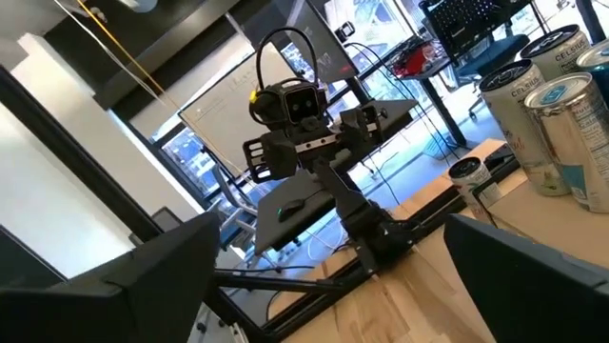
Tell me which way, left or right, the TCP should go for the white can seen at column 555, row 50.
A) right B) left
A)

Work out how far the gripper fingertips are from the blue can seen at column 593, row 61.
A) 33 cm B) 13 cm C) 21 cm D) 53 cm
A)

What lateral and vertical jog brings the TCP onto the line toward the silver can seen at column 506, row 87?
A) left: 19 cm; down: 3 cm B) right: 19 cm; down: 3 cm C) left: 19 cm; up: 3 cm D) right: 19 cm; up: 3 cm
D)

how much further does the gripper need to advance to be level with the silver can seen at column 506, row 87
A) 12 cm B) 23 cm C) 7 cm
B)

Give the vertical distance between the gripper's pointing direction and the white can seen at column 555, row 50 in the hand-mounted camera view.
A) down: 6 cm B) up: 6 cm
B)

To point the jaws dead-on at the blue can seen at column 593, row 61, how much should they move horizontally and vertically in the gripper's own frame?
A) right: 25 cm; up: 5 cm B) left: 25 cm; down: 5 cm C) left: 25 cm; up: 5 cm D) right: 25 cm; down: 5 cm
A)

